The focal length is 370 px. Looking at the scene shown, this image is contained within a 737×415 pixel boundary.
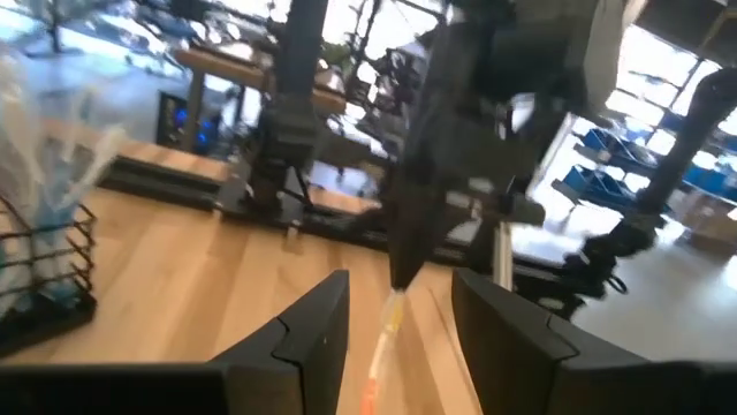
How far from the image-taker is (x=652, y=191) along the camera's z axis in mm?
605

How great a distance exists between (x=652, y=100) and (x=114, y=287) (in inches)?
189.59

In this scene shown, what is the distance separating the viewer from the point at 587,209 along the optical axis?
13.725 feet

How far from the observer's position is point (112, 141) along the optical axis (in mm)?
299

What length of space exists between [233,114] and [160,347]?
2.539 metres

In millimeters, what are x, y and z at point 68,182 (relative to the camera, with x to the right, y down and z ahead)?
(-226, -21, 275)

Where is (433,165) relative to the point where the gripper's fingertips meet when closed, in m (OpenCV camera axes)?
(0.033, -0.050, 0.147)

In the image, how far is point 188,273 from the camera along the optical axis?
1.347 feet

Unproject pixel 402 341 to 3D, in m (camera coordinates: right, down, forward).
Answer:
(0.036, 0.149, 0.425)

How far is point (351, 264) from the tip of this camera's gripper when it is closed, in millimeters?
431

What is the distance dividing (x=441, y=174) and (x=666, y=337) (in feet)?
10.567

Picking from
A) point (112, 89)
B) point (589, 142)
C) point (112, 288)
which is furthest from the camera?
point (589, 142)

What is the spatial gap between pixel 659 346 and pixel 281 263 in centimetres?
293.2

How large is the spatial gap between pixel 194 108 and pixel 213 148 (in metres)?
0.559

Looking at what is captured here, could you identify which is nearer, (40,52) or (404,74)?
(404,74)

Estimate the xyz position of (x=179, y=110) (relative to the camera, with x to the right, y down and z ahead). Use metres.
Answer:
(-1.121, -0.590, 2.165)

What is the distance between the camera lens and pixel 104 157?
0.967 feet

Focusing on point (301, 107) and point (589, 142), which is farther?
point (589, 142)

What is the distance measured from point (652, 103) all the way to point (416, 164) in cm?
466.4

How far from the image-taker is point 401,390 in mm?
362

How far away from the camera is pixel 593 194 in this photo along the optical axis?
13.298ft

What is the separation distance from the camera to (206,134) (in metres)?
2.246

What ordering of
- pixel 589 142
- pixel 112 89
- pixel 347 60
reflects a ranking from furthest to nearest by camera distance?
pixel 589 142
pixel 112 89
pixel 347 60

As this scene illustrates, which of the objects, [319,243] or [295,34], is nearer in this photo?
[295,34]

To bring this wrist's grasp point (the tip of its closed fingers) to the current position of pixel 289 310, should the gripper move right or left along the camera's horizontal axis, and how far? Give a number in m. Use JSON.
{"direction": "left", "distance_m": 0.027}

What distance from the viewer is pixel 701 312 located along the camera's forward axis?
10.602 feet

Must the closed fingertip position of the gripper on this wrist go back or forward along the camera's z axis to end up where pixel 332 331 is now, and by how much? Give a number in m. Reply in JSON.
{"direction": "back", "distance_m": 0.035}
